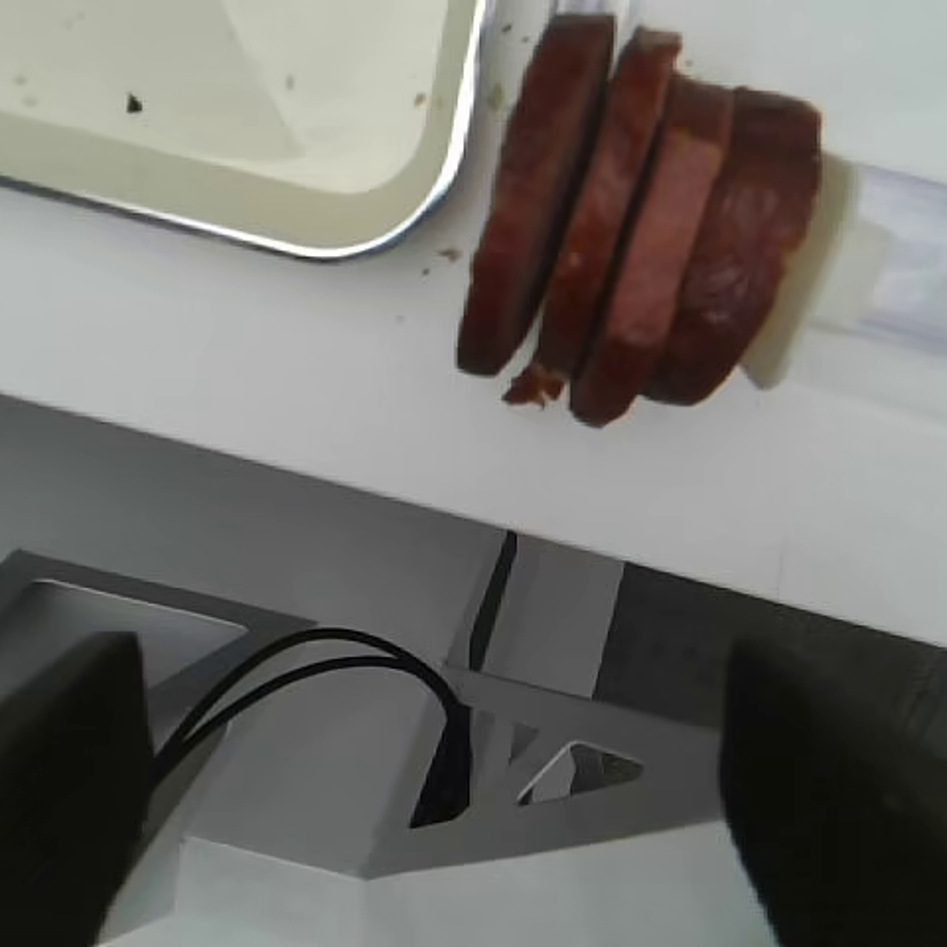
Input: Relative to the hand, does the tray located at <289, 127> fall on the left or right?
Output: Left.
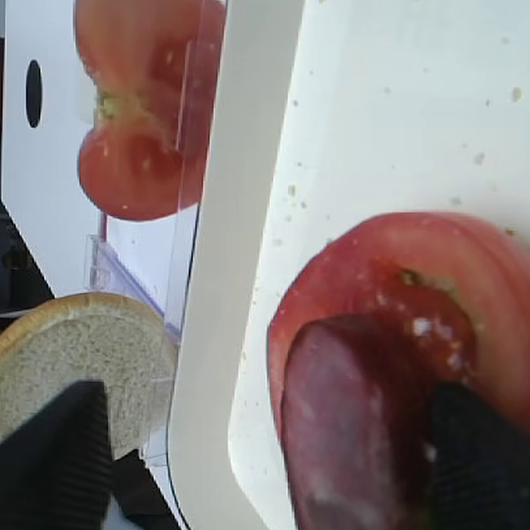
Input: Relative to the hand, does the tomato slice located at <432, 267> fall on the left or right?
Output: Right.
